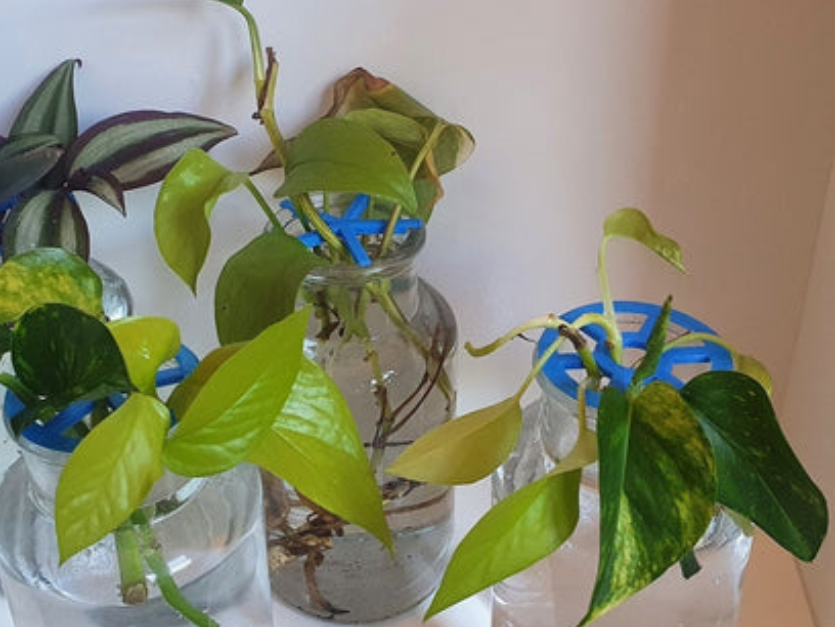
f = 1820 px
> between the plant cutting @ x=346, y=298 and the pothos plant @ x=117, y=433 which is further from camera
Answer in a sentence.
From the camera's viewpoint, the farther of the plant cutting @ x=346, y=298 and the pothos plant @ x=117, y=433 is the plant cutting.
> How long is the blue plant support @ x=633, y=341 in reality? Answer in a sentence.
The span of the blue plant support @ x=633, y=341 along its longest direction is 6.9 centimeters.
> What distance separates the blue plant support @ x=633, y=341 from the camera? Answer in a sentence.
The blue plant support @ x=633, y=341 appears at a camera distance of 69.2 centimeters.
